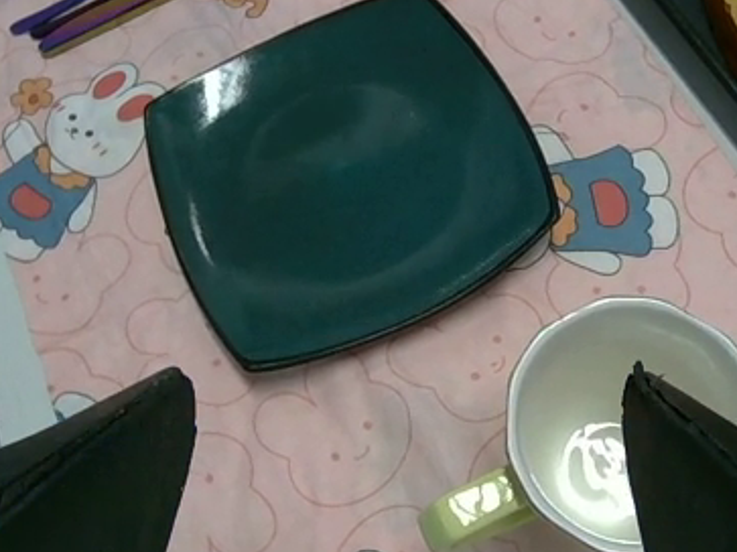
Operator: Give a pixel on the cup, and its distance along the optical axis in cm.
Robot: (573,408), 26.8 centimeters
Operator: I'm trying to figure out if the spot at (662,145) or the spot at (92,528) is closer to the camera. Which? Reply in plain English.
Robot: The closer one is the spot at (92,528).
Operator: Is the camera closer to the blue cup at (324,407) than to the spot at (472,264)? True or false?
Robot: This image doesn't seem to have a blue cup in it.
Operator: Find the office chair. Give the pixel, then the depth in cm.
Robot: No office chair in view, so I can't say.
